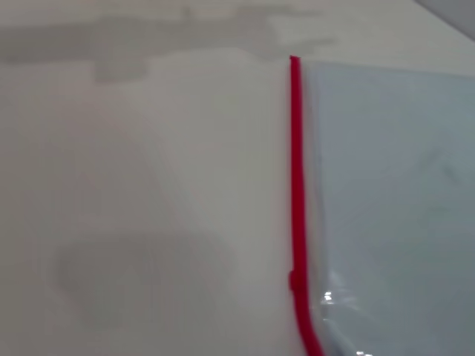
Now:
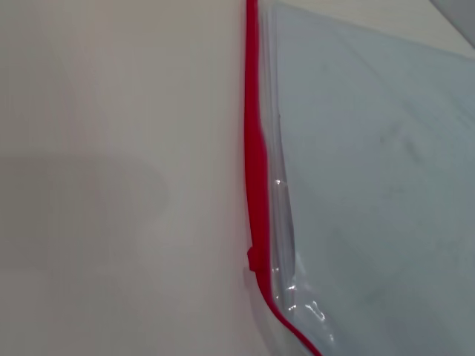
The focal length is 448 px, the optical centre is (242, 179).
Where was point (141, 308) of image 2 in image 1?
[242, 343]
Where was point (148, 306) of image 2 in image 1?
[247, 341]
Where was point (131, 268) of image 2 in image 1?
[230, 312]
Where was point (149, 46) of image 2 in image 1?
[215, 131]
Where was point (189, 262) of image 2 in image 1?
[274, 301]
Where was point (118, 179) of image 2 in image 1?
[208, 242]
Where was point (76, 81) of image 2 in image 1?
[166, 171]
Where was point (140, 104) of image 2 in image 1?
[215, 179]
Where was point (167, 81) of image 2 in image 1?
[233, 156]
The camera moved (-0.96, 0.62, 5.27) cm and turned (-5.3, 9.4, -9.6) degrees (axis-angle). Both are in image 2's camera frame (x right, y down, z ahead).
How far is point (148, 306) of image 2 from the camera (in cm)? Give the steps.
In image 1: (247, 341)
Lens distortion: small
Without the rotation = (247, 341) rotated by (5.3, -9.4, 9.6) degrees = (151, 290)
Shift in y = 290 − 306 = -16 px
Pixels from centre = 290 − 179 = 111 px
Depth = (focal length × move down − pixels from centre × move ahead) ÷ shift = (448 × 0.62 − 111 × 5.27) ÷ (-16) = (277.76 − 584.97) ÷ (-16) = -307.21 ÷ (-16) = 19.2 cm
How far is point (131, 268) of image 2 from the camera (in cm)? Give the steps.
In image 1: (230, 312)
Lens distortion: small
Without the rotation = (230, 312) rotated by (5.3, -9.4, 9.6) degrees = (138, 260)
Shift in y = 260 − 268 = -8 px, too small to triangulate
Depth by eye ≈ 19.6 cm
